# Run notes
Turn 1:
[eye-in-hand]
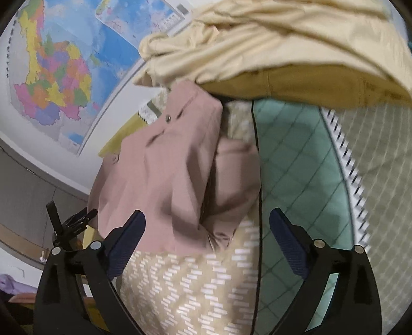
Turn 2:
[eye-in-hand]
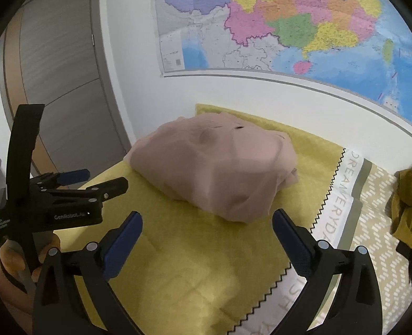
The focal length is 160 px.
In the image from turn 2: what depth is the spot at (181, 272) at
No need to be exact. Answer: 17 cm
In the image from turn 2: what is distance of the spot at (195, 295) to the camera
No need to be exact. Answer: 14 cm
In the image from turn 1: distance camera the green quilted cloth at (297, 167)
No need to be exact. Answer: 14 cm
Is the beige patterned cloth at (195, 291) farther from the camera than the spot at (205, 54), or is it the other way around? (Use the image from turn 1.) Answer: The spot at (205, 54)
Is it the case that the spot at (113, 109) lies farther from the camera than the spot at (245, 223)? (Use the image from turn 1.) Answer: Yes
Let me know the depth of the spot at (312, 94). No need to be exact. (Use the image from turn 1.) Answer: 14 cm
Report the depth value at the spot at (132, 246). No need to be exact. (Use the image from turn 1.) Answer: 9 cm
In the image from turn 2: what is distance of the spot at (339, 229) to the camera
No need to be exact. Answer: 17 cm
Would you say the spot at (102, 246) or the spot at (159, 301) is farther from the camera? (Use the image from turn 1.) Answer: The spot at (159, 301)
